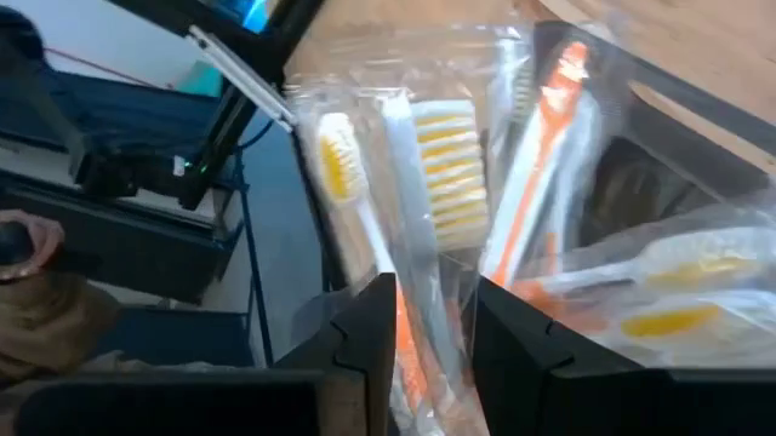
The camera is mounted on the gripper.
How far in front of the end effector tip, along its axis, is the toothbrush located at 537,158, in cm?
About 2.9cm along the axis.
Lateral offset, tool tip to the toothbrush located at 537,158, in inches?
For the toothbrush located at 537,158: 1.4in to the right.
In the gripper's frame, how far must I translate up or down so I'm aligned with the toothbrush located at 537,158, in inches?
The up/down offset of the toothbrush located at 537,158 from the tool axis, in the gripper's own frame, is 1.2in up.
